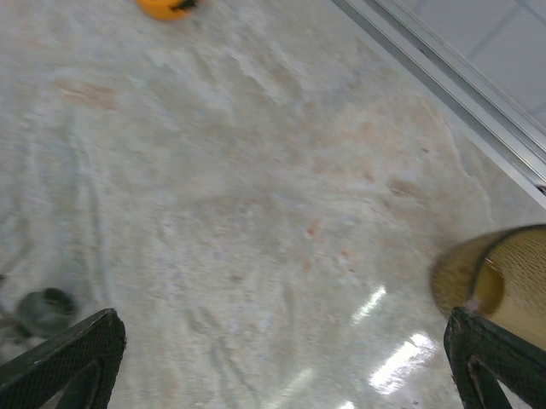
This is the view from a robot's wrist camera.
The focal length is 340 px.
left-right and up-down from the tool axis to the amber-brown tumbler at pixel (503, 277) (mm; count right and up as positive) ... (149, -67)
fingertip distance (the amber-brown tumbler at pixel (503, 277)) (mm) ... 196
